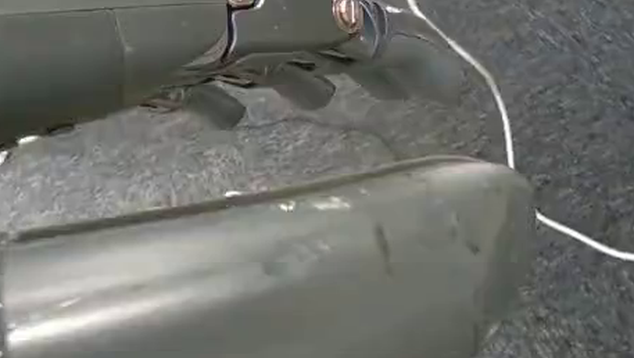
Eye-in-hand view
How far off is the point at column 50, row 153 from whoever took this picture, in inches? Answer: 41.3 inches
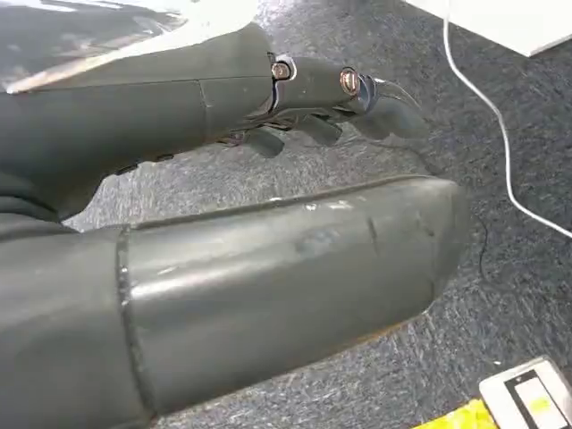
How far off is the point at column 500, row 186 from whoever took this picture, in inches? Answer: 28.2 inches
